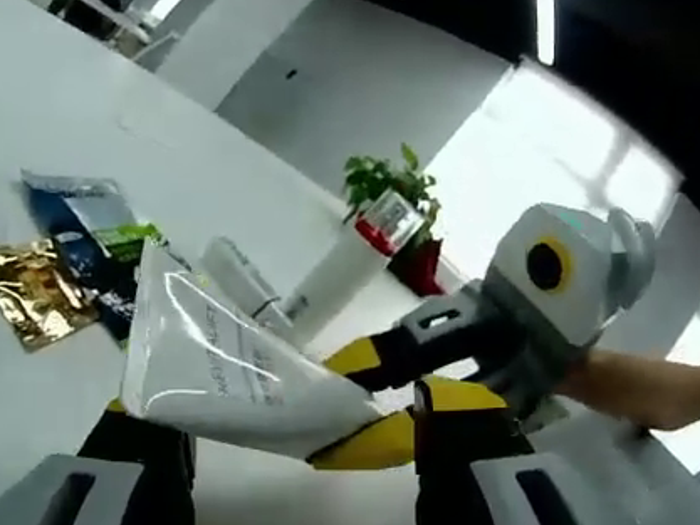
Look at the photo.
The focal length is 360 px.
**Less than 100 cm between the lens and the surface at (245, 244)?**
yes

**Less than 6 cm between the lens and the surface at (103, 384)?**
no

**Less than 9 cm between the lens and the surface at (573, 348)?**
no

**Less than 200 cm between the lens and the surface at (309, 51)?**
no

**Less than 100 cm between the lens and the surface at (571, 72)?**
no

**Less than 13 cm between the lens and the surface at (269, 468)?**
no

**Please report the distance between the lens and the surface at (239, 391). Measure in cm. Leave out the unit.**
9.1

